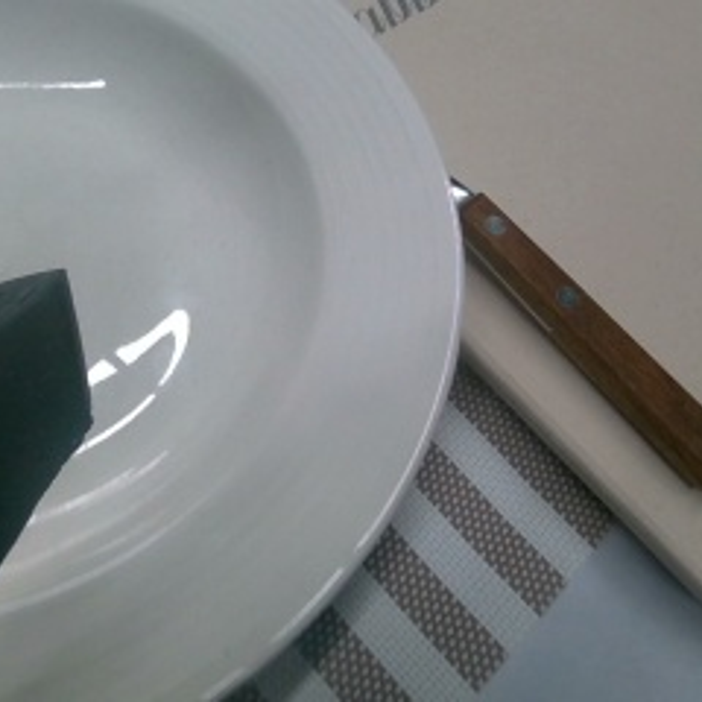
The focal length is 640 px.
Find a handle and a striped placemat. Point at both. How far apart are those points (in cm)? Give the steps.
Handle: pixel (680, 428), depth ≈ 16.0 cm
Striped placemat: pixel (489, 539), depth ≈ 15.5 cm
Offset in the image plane ≈ 5.6 cm
Depth offset = 16.0 - 15.5 = 0.5 cm
Total distance = sqrt(offset in the image plane^2 + depth offset^2) = sqrt(5.6^2 + 0.5^2) = 5.6 cm
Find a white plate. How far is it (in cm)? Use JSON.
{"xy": [174, 147], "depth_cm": 17.2}
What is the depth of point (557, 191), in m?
0.20
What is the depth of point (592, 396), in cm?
17.0
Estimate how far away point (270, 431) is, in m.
0.13
